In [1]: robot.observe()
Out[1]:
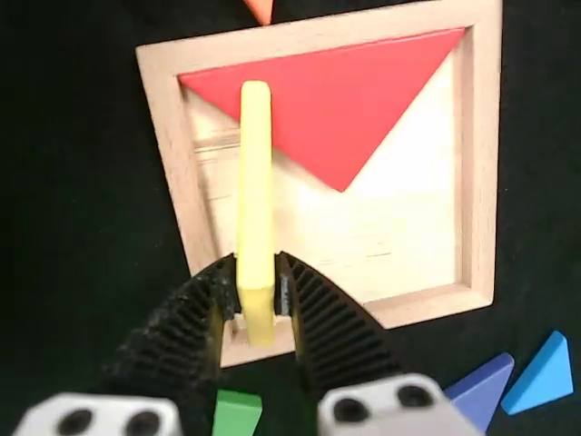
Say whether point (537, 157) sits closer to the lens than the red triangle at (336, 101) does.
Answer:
no
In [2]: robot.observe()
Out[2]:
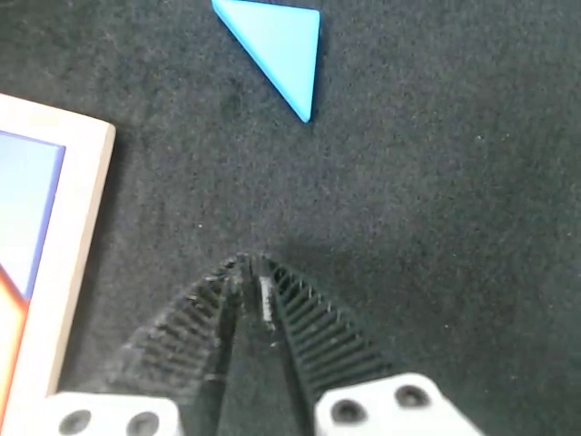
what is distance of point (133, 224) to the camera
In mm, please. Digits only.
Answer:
136
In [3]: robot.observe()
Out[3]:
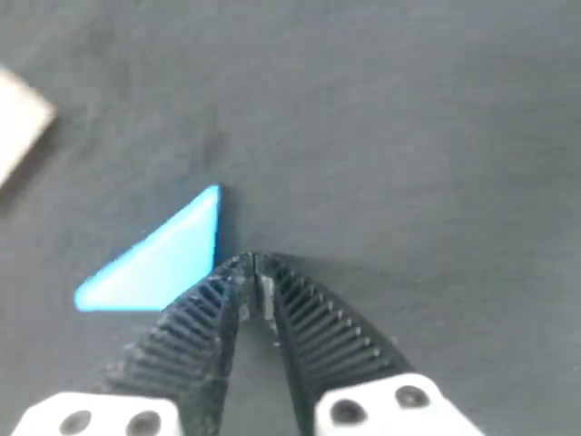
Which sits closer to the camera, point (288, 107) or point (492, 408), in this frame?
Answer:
point (288, 107)
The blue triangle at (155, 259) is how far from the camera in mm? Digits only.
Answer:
111
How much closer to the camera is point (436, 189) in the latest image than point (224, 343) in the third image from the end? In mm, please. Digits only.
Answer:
56
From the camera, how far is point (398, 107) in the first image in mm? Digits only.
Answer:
149
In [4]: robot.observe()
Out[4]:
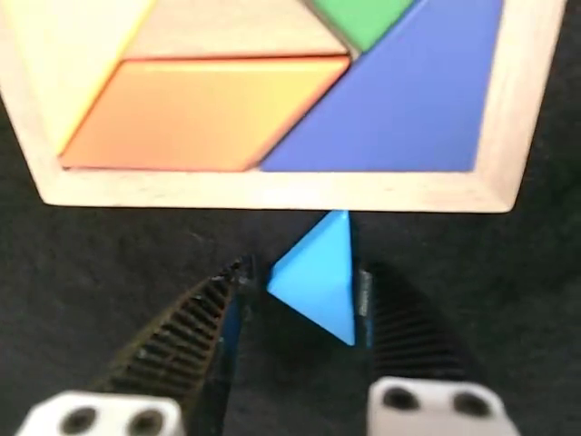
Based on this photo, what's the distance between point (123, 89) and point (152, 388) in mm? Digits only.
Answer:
72
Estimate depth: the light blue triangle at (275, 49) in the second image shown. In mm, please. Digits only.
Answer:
134
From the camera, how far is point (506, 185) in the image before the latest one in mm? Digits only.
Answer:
114
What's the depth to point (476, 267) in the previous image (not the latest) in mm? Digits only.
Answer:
123
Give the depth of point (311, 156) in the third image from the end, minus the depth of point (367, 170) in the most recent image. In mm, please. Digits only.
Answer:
32
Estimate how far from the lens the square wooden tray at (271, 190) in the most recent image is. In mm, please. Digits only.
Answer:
117
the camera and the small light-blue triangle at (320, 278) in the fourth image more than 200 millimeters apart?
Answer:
no
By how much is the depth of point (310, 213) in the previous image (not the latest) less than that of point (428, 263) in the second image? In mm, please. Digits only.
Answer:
36
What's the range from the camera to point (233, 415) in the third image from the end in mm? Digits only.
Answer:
140
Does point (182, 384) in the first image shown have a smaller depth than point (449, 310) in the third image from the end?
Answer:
yes
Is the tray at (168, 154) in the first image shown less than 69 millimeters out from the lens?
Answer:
no
